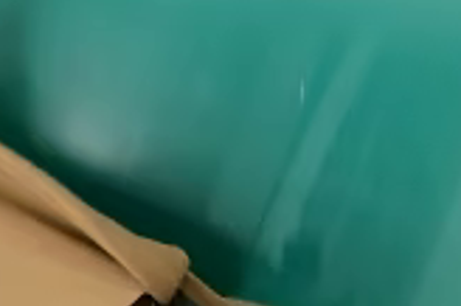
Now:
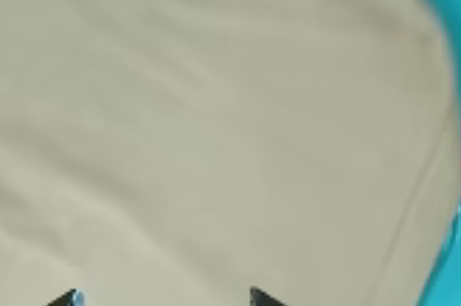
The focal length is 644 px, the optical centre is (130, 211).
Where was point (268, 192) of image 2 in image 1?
out of view
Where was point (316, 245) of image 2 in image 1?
out of view
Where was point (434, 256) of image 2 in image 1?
out of view
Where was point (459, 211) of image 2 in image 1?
out of view
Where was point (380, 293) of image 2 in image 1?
out of view
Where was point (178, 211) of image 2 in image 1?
out of view
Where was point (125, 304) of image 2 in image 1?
out of view
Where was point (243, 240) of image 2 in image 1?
out of view
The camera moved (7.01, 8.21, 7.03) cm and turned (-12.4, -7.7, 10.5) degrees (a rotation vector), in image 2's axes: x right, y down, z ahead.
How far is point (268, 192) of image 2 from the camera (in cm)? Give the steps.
Match in image 1: out of view, so can't triangulate
Estimated depth ~ 34.0 cm
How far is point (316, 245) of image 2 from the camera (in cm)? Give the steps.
Match in image 1: out of view, so can't triangulate
Estimated depth ~ 33.7 cm
